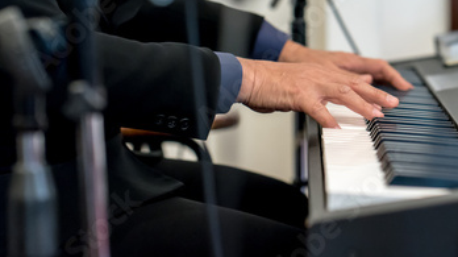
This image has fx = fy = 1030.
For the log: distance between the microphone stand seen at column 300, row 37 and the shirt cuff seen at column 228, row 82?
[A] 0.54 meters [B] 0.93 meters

[A]

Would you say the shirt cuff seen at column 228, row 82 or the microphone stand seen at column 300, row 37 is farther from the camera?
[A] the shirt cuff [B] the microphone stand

[B]

